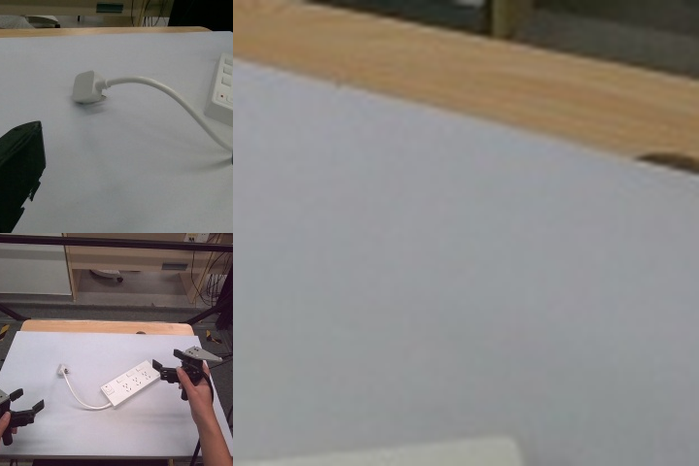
the surface at [530, 454] depth estimate (inches) ... 11.6
camera range to the surface at [642, 396] (inches) ... 12.3
the surface at [494, 360] depth (from camera) (inches) ... 12.6
